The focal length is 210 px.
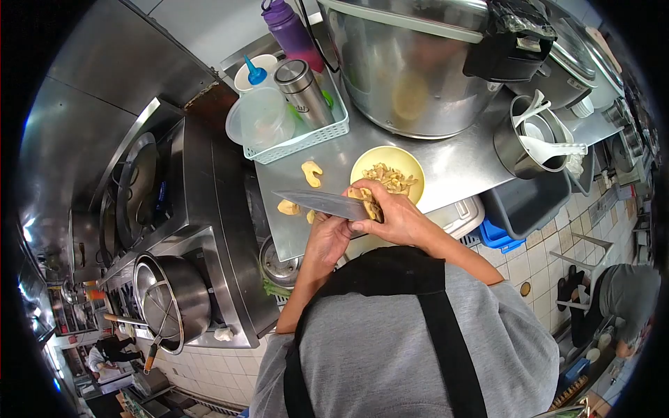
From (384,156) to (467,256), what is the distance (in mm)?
280

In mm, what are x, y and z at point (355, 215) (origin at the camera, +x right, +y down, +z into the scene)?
(21, -8, 320)

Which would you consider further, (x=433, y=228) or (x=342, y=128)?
(x=342, y=128)

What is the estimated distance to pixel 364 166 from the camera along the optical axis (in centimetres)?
46.1

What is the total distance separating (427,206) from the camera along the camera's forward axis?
0.464 m

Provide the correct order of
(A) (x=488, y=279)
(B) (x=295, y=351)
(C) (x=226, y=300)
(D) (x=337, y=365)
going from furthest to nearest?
(C) (x=226, y=300), (A) (x=488, y=279), (B) (x=295, y=351), (D) (x=337, y=365)

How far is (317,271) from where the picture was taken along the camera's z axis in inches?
13.92

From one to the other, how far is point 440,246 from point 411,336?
16.9 cm

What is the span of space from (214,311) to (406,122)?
81.3 centimetres

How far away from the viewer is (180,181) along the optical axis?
0.517 metres

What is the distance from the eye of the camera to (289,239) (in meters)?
0.514

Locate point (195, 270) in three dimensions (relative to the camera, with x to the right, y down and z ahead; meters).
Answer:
(-0.491, 0.168, 0.586)

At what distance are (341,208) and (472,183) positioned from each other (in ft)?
1.121

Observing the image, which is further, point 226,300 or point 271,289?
point 271,289

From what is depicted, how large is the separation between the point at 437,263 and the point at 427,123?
33.6cm

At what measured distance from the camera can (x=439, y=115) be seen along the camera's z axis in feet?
1.280

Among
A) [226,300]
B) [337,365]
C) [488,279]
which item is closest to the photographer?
[337,365]

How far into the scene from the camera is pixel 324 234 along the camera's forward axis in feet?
1.097

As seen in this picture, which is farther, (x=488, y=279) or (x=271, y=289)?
(x=271, y=289)

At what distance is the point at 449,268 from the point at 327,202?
0.616 feet

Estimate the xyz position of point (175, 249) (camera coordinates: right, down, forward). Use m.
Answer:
(-0.613, 0.107, 0.608)

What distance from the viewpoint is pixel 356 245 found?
64.4 cm

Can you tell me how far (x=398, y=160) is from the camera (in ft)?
1.507
